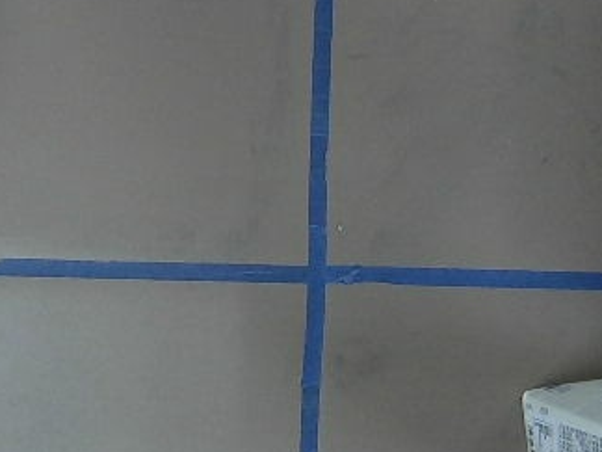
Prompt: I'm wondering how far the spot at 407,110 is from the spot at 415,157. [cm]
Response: 2.6

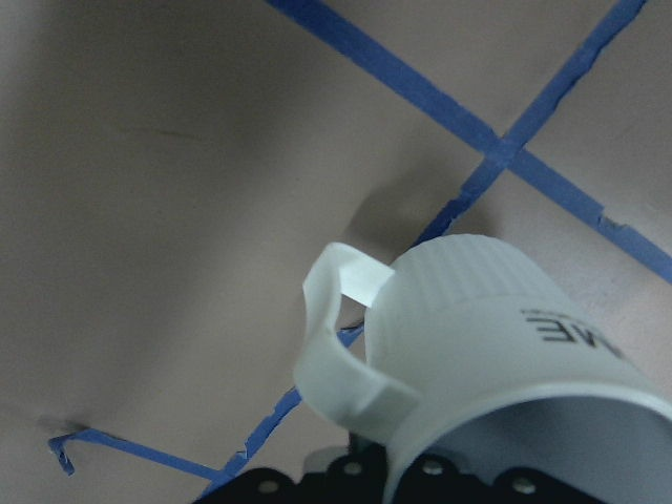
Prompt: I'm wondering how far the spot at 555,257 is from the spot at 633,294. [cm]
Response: 4.9

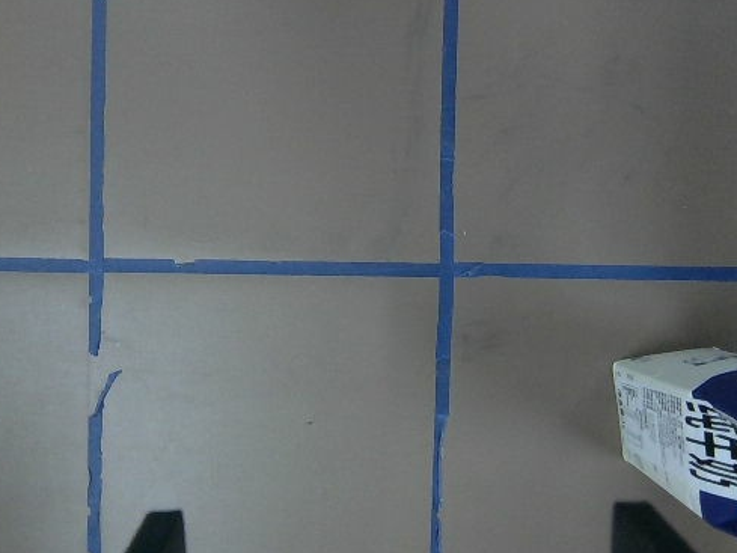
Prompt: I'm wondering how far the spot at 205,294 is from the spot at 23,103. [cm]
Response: 18.2

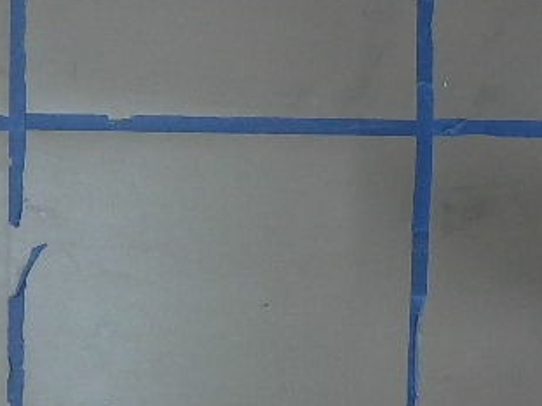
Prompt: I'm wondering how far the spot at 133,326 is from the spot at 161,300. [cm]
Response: 2.4

